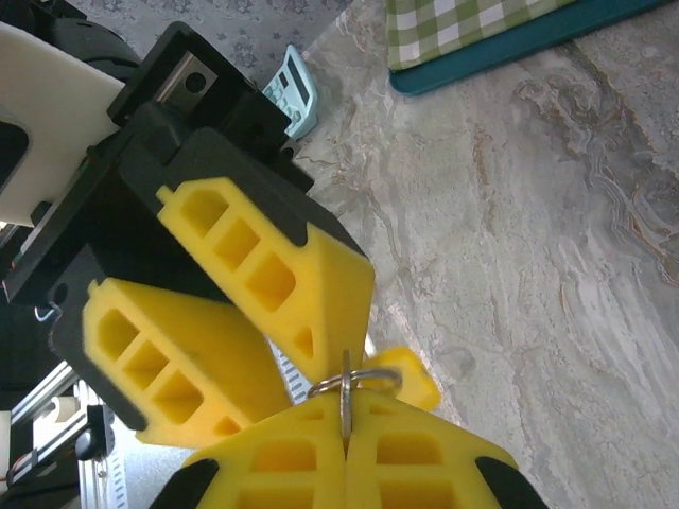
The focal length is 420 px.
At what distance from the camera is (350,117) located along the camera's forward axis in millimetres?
541

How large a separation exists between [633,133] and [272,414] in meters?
0.395

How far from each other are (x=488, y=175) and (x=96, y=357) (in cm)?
39.2

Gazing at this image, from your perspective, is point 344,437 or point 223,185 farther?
point 223,185

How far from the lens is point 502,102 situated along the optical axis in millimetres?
427

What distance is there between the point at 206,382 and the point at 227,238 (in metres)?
0.034

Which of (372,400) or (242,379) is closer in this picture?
(372,400)

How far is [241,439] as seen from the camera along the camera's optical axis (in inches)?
2.75

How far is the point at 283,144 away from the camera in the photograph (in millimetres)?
145

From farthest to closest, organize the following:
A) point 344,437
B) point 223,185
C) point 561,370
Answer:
point 561,370
point 223,185
point 344,437

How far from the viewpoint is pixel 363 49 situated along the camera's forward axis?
1.829 feet

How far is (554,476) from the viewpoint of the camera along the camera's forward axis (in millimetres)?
326

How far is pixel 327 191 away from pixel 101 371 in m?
0.444

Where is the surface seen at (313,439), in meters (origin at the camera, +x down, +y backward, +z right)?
(0.032, -0.070, -0.005)

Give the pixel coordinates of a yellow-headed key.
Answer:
[414,385]

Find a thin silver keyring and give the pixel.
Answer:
[352, 382]

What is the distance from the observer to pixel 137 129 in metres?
0.108

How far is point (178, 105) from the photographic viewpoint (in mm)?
121

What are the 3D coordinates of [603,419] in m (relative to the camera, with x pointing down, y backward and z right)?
(0.127, -0.318, 0.203)
